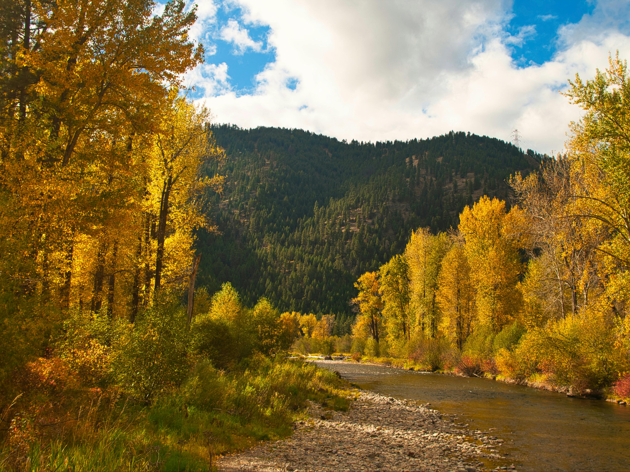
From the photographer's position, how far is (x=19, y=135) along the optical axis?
1161 centimetres

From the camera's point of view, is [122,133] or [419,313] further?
[419,313]

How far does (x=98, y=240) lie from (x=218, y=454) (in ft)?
44.2

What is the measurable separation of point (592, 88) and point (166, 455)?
76.0 ft

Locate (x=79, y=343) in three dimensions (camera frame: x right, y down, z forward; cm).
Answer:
(-655, 303, 1014)

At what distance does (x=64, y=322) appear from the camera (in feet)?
32.6

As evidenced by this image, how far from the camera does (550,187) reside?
2569 cm

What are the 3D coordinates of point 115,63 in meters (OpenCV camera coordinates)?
(-6.98, -6.08, 12.69)

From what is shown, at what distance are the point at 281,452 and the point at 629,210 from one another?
1941 centimetres

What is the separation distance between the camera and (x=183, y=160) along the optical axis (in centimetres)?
2026

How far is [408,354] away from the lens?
134ft

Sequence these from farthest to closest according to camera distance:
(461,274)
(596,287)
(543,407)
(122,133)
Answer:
(461,274), (596,287), (543,407), (122,133)

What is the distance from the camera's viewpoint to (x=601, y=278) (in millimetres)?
19908

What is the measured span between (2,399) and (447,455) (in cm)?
1072

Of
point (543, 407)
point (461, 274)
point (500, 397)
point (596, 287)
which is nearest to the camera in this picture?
point (543, 407)

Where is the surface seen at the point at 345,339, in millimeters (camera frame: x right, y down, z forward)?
(6691, 22222, 74820)

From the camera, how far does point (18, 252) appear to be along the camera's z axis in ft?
25.7

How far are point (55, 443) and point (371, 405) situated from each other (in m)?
14.3

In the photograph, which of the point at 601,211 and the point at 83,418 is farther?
the point at 601,211

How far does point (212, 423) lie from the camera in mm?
10586

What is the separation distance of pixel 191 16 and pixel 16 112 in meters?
7.11

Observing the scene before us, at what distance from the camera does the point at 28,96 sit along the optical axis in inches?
509

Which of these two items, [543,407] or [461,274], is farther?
[461,274]
